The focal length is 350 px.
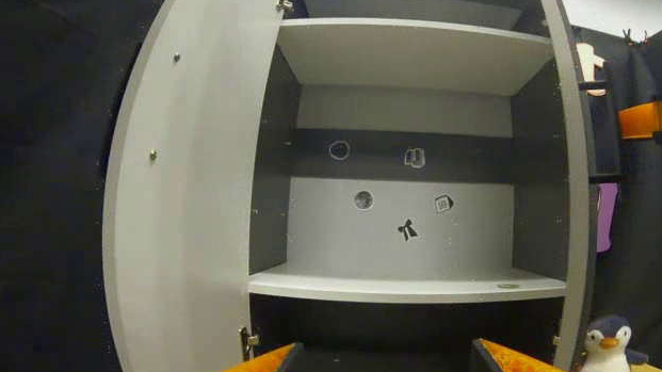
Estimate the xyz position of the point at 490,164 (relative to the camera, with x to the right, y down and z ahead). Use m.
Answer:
(0.328, -0.053, 0.661)

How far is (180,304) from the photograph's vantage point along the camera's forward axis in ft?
0.863

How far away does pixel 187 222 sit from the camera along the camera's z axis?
285 mm

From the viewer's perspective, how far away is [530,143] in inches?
22.03

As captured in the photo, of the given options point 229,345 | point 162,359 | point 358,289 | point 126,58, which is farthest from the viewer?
point 126,58

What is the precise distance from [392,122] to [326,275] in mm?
366

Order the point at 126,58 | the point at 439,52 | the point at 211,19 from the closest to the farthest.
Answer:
the point at 211,19
the point at 439,52
the point at 126,58

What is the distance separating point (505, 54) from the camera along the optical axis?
1.600 ft

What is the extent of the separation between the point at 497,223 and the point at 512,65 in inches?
14.35

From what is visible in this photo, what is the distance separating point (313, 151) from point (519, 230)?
45.5cm

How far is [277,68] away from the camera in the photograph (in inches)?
21.57

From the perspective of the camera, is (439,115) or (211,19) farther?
(439,115)

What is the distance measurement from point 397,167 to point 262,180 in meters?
0.283

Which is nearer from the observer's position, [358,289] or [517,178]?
[358,289]

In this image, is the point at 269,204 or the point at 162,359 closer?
the point at 162,359

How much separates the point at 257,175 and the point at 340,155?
23.8 centimetres

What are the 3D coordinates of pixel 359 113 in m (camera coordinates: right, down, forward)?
(0.055, -0.169, 0.696)

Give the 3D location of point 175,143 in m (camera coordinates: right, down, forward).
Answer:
(-0.128, -0.039, 0.259)

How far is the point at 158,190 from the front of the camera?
23.9 cm

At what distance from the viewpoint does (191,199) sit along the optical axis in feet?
0.959

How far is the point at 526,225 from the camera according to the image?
0.578 meters

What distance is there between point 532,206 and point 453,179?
17.5cm

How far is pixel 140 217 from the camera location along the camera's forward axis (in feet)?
0.711
